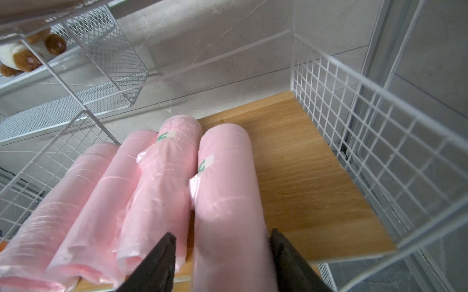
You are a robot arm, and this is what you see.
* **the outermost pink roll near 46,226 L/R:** left
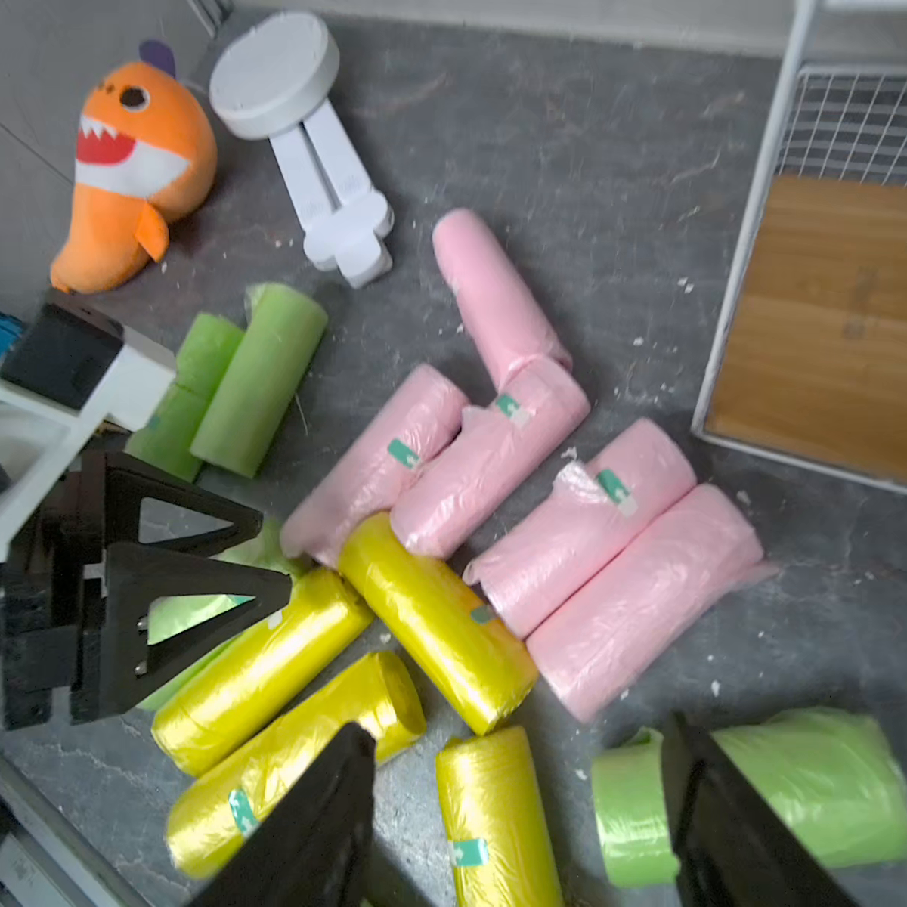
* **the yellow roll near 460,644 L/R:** left
